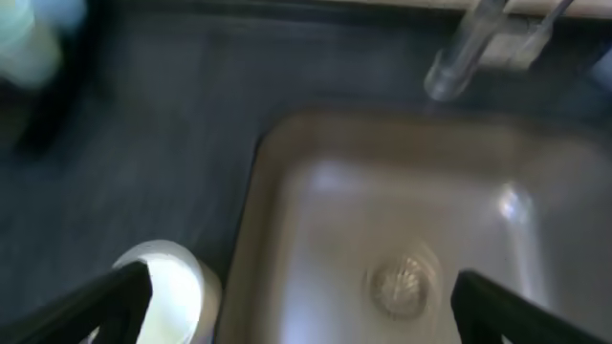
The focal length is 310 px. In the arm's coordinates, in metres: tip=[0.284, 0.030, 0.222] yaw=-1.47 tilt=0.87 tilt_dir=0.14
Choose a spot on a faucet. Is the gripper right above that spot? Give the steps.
Faucet: at (485, 22)
Spot straight below the gripper: (313, 290)
Offset right in the image ≈ 0.168 m
Offset up in the image ≈ 0.254 m
Image right, in the arm's axes = (cos(yaw), sin(yaw)) = (cos(-1.47), sin(-1.47)) = (0.101, -0.995)
Image up, in the arm's axes = (-sin(yaw), cos(yaw)) = (0.995, 0.101)
Move = offset right × image right + offset up × image up = 0.168 × (0.101, -0.995) + 0.254 × (0.995, 0.101) = (0.270, -0.142) m
New position = tip + move = (0.284, 0.030) + (0.270, -0.142) = (0.554, -0.112) m
Distance to move = √(0.270² + (-0.142)²) = 0.305 m
Lined up (within 0.02 m)? 0.305 ≥ 0.02, so no
